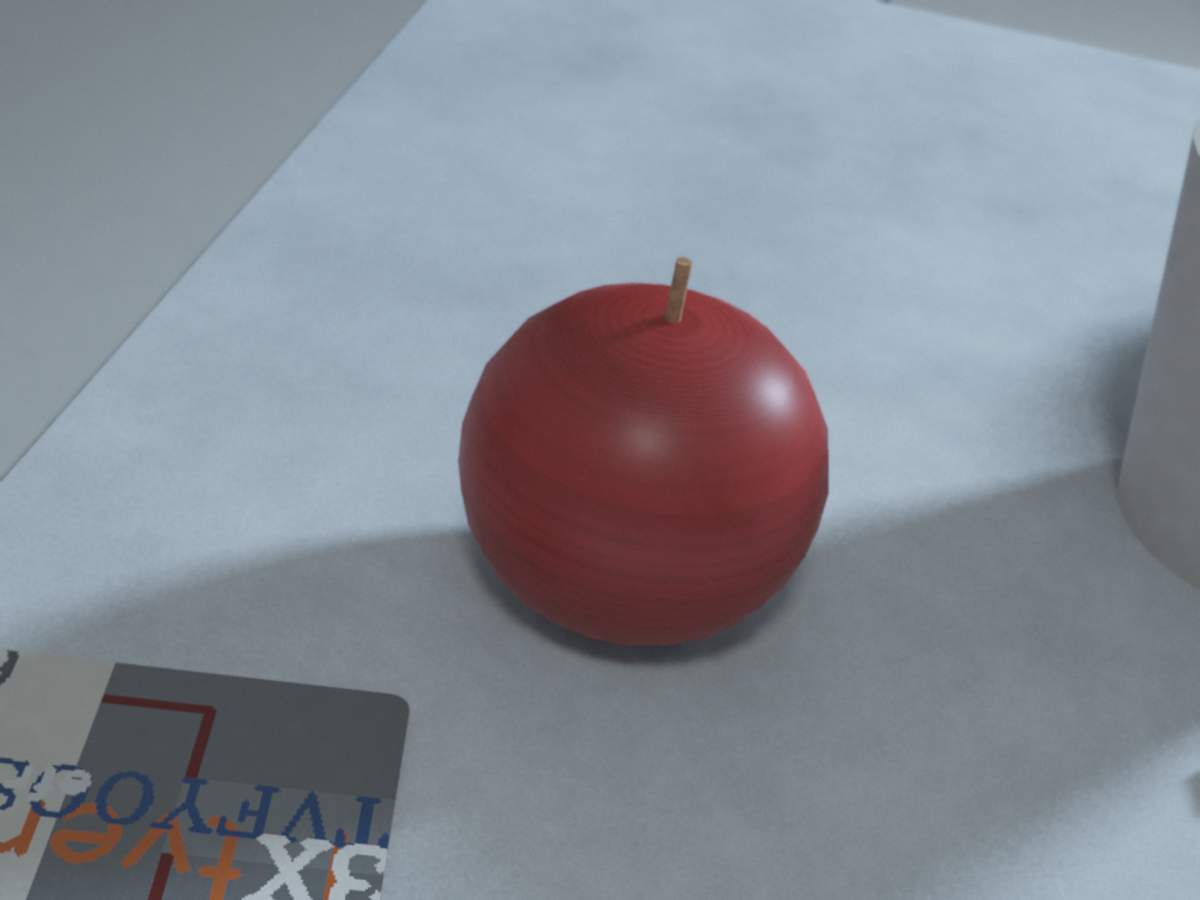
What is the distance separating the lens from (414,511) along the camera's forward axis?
281 mm

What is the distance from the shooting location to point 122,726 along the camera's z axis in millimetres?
231

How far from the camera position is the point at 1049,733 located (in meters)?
0.26

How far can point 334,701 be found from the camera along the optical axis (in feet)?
0.79

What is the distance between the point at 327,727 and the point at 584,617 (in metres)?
0.04

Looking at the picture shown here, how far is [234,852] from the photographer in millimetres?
216

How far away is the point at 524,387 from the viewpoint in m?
0.24

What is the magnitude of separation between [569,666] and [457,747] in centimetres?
2.6

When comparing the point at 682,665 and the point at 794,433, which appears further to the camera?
the point at 682,665

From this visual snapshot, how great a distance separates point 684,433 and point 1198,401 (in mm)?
108

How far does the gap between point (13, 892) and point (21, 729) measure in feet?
0.10

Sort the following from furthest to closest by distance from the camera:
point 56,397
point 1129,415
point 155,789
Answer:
point 56,397 → point 1129,415 → point 155,789

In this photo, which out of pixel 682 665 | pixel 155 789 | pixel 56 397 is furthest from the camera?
pixel 56 397

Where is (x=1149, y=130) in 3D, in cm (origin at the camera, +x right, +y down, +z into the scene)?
(16.7, -9.7, 47.7)

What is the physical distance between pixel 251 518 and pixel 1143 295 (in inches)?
9.17

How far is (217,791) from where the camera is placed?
22.4cm

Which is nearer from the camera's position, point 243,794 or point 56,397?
point 243,794

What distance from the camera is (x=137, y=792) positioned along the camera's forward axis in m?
0.22

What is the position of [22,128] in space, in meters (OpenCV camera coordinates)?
(-0.626, -0.348, 1.698)

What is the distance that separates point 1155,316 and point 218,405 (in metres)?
0.18

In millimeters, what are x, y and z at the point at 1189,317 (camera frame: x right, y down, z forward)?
(104, -23, 277)

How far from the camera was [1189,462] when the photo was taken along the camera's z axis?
0.937 ft

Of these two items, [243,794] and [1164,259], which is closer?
[243,794]
